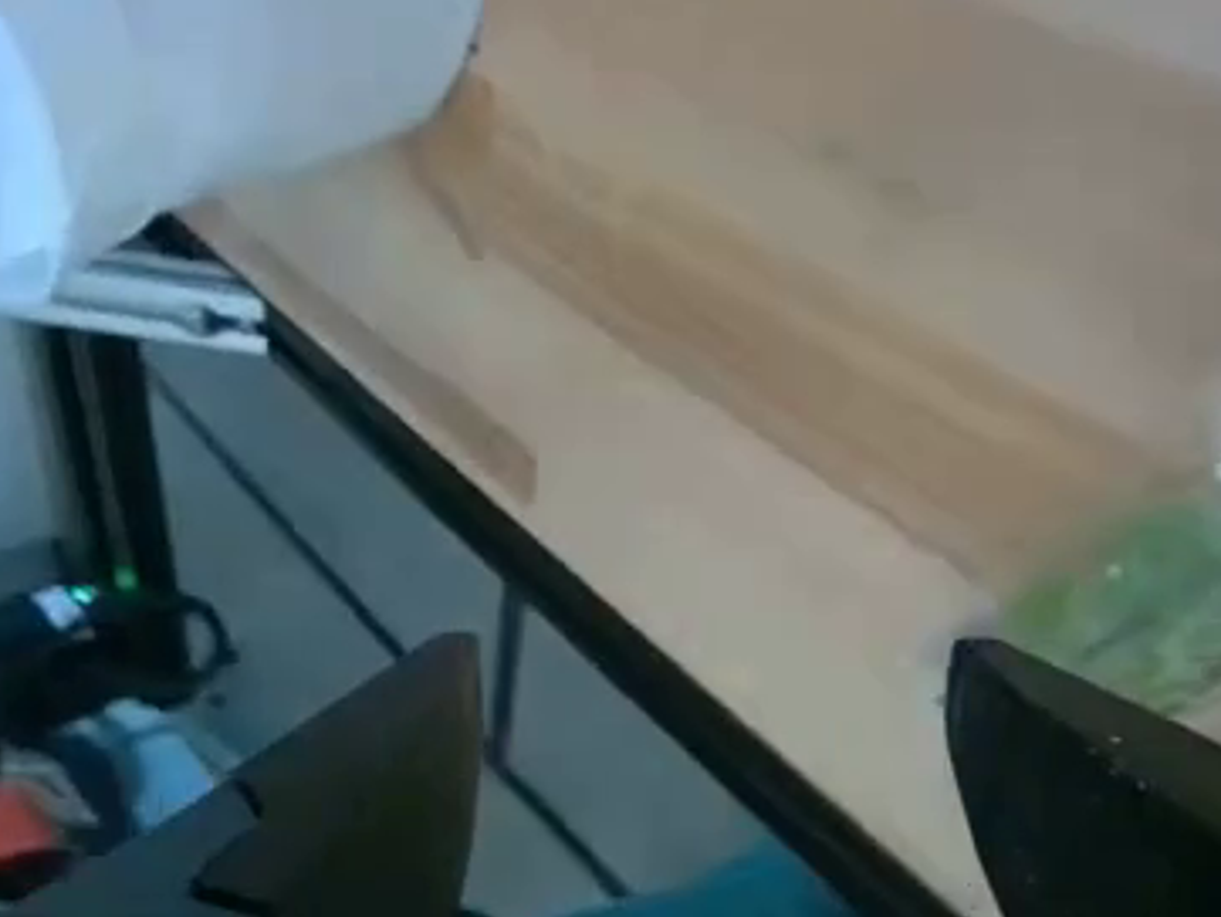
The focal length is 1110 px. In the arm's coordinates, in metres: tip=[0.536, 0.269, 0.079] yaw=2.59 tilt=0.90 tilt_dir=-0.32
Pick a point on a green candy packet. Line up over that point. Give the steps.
Green candy packet: at (1185, 580)
Where the gripper would land: (1123, 480)
Gap right in the image ≈ 0.012 m
Gap up in the image ≈ -0.010 m
Image right, in the arm's axes = (cos(yaw), sin(yaw)) = (cos(2.59), sin(2.59)) = (-0.852, 0.524)
Image up, in the arm's axes = (-sin(yaw), cos(yaw)) = (-0.524, -0.852)
Move = gap right · image right + gap up · image up = 0.012 · (-0.852, 0.524) + (-0.010) · (-0.524, -0.852) = (-0.005, 0.015) m
New position = tip + move = (0.536, 0.269) + (-0.005, 0.015) = (0.531, 0.284) m
Distance to move = √((-0.005)² + 0.015²) = 0.016 m
Lined up before moving (within 0.02 m)? 0.016 < 0.02, so yes
